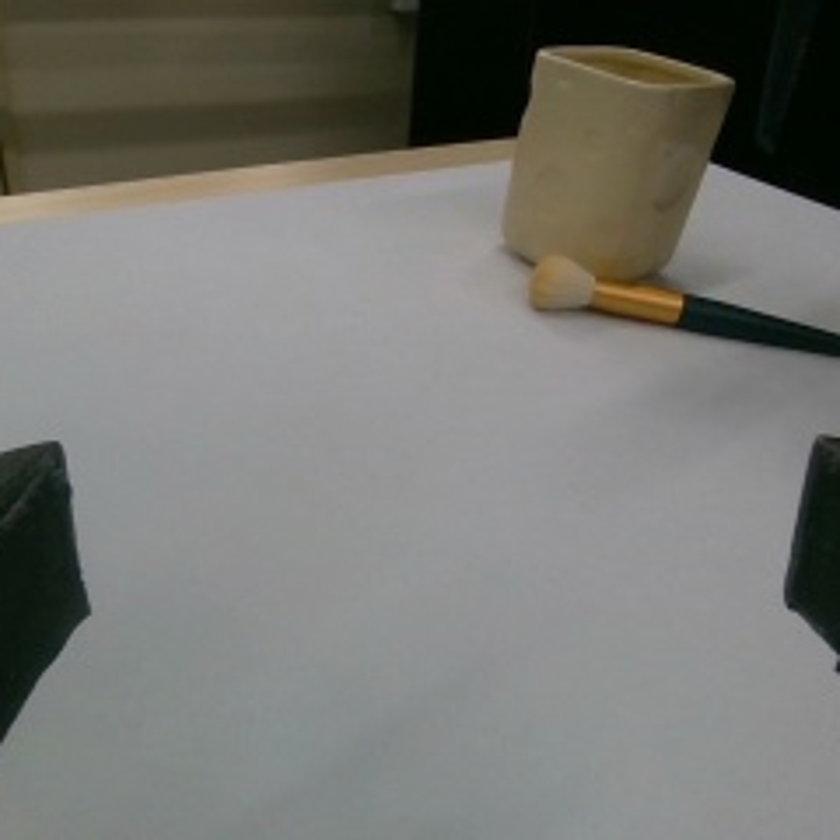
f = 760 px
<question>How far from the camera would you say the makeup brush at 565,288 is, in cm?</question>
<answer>38.4</answer>
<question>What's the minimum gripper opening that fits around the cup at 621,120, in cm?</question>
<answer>9.4</answer>
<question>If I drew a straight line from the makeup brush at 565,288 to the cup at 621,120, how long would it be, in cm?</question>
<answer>8.3</answer>
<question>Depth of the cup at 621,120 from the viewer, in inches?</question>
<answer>14.2</answer>
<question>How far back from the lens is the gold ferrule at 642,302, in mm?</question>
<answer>386</answer>
